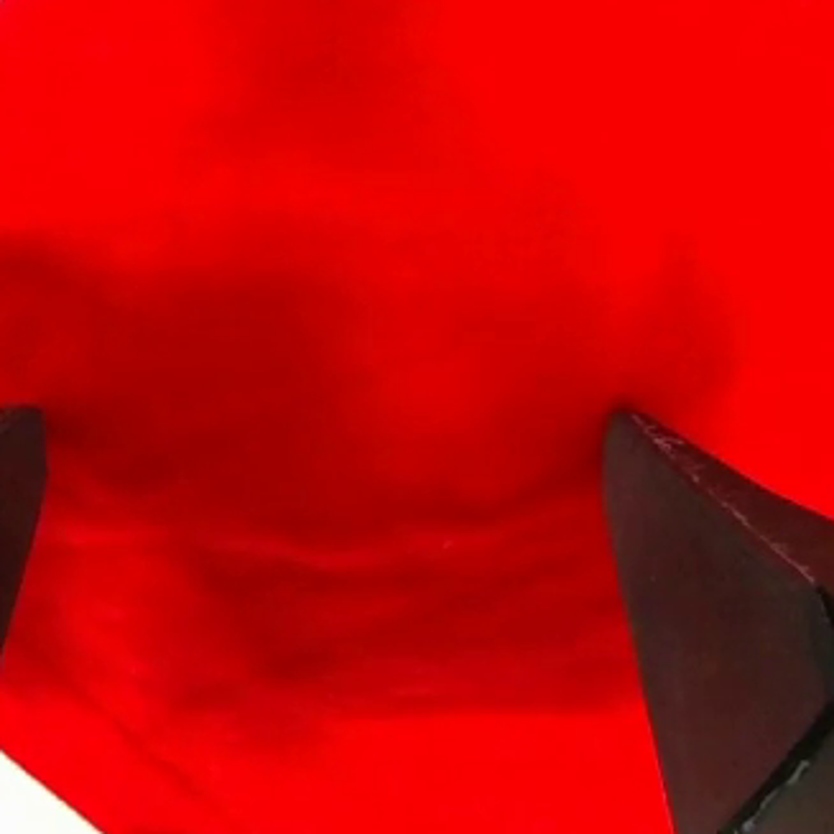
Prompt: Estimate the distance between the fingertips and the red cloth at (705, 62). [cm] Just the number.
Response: 7.4

